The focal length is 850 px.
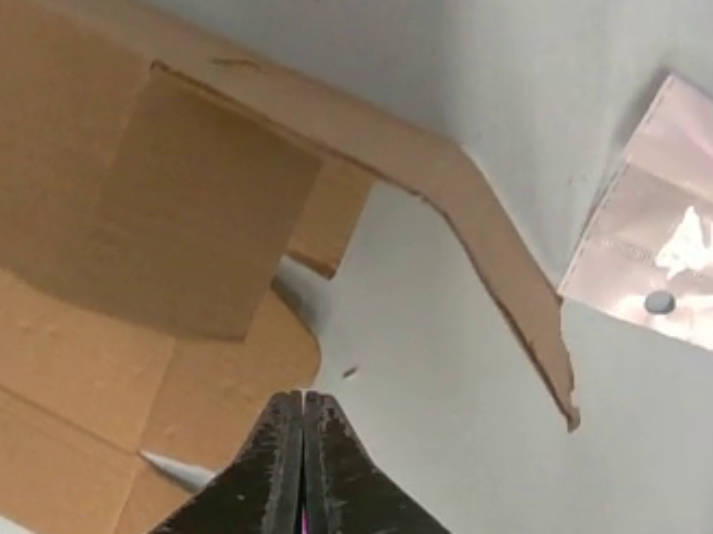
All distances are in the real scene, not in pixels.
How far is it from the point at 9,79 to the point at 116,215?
32 mm

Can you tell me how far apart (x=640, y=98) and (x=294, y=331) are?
0.381 feet

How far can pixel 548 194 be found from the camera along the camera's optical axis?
0.233 meters

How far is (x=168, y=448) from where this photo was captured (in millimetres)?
284

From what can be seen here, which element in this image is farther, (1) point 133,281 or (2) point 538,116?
(2) point 538,116

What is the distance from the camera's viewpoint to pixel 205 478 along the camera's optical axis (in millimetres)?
287

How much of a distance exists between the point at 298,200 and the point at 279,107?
0.062 ft

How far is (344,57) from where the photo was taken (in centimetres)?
23.4

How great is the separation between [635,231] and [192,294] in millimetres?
123

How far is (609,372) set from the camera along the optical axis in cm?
24.4

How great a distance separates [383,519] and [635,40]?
16.7 cm

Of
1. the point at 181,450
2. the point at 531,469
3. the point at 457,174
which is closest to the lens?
the point at 457,174

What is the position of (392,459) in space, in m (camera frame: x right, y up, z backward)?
(0.011, -0.061, -0.268)

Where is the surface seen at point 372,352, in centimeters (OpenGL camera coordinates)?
(0.5, -2.6, -25.8)

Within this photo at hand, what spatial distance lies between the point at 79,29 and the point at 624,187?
14.1 cm

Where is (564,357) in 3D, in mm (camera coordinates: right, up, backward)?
(53, -24, -222)

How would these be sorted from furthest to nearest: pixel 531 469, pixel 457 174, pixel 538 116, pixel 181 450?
1. pixel 181 450
2. pixel 531 469
3. pixel 538 116
4. pixel 457 174

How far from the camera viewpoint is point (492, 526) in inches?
10.53

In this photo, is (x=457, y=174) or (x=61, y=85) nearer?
(x=61, y=85)

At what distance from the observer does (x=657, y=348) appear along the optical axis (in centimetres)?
23.9

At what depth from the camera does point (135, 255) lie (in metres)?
0.160

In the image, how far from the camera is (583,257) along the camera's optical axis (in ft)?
0.771

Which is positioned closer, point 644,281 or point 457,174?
point 457,174
